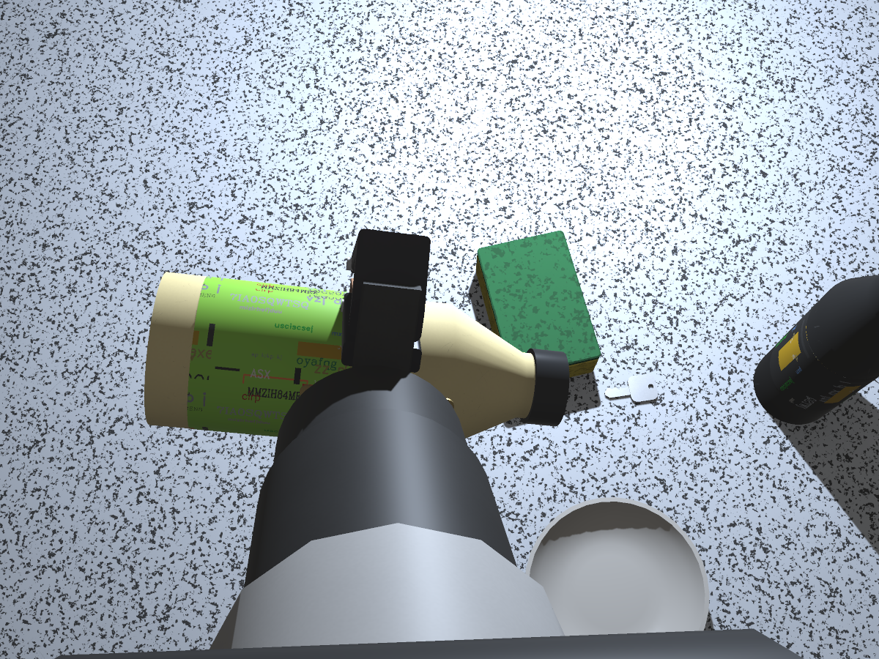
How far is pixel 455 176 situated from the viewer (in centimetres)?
80.2

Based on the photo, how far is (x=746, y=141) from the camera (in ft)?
2.66

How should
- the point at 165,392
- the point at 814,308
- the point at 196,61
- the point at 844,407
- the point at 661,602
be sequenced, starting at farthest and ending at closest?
the point at 196,61 → the point at 844,407 → the point at 661,602 → the point at 814,308 → the point at 165,392

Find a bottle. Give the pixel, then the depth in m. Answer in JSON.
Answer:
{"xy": [295, 341], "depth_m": 0.355}

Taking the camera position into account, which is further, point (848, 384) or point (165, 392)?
point (848, 384)

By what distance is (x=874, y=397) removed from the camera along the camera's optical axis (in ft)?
2.42

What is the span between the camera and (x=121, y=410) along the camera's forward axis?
737 mm

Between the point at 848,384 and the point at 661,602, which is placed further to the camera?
the point at 661,602

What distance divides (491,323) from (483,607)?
0.58 meters

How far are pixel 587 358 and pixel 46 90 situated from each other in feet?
1.65

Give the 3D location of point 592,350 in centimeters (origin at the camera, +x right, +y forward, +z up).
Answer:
(10.9, 71.0, -1.5)

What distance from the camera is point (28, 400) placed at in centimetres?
74.0

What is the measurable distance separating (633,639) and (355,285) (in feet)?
0.58

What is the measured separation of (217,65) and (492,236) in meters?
0.28

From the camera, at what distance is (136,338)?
0.76m

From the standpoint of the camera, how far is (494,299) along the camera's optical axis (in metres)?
0.72

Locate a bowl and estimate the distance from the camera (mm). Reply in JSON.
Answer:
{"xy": [620, 570], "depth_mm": 693}

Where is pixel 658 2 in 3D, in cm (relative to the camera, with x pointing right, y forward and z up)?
(19.0, 85.8, 28.3)

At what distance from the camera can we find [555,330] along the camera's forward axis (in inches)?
28.15
